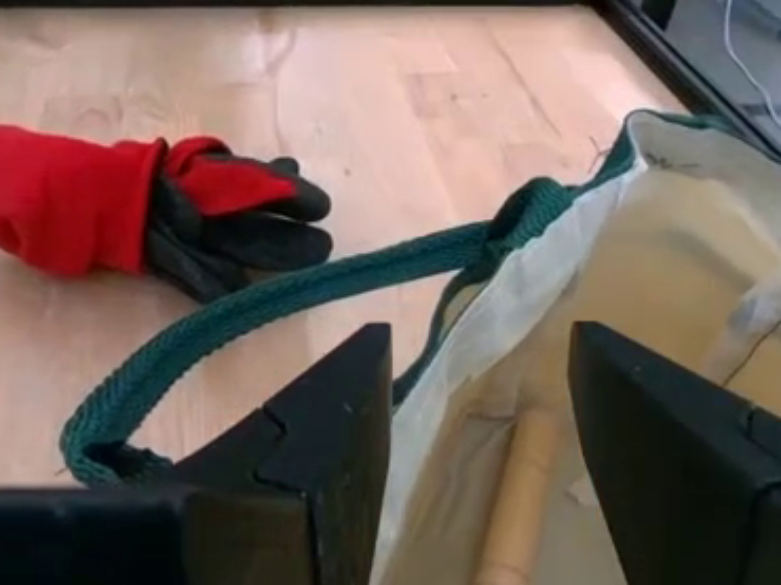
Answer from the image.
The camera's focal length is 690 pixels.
Is the wooden handle at column 513, row 484 leftward or rightward of the gripper? Use a full sentence.
Answer: Relative to the gripper, the wooden handle at column 513, row 484 is on the right.
Point the gripper at the wooden handle at column 513, row 484: going by the camera picture, up or down? Use a full sentence.
Answer: To line up on the wooden handle at column 513, row 484, the camera view shows the gripper should go down.
If we only count the gripper's forward direction, how far is the wooden handle at column 513, row 484 from the fingertips? Use a full sentence.
Answer: In the gripper's forward direction, the gap from the tips to the wooden handle at column 513, row 484 measures 4.4 in.
